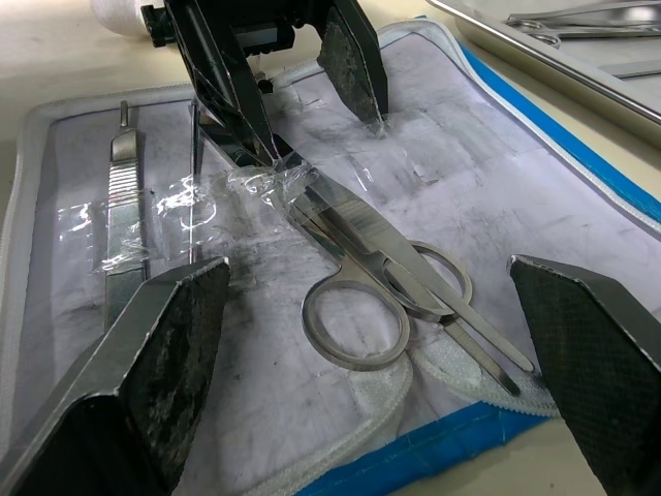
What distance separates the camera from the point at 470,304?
10.2 centimetres

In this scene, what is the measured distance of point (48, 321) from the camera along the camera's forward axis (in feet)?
0.31

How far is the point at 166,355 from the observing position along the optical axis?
65mm

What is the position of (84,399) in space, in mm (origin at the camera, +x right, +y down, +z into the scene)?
(-33, 21, 53)

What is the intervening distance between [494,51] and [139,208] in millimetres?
178

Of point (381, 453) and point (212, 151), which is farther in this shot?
point (212, 151)

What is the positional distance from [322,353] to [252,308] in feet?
0.07

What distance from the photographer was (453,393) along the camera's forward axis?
0.287ft

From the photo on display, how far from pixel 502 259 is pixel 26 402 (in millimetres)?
117

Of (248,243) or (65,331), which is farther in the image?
(248,243)

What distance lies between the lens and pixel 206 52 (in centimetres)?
13.3

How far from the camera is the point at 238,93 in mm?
130

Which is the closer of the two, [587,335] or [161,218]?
[587,335]

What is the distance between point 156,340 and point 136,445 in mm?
15

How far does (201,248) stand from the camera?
111 mm

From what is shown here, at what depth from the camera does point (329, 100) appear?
0.553ft

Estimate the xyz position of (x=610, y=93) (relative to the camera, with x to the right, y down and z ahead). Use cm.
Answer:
(10.3, -5.5, 14.6)

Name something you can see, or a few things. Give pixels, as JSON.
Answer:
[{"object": "ring-handled silver scissors", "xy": [356, 280]}]
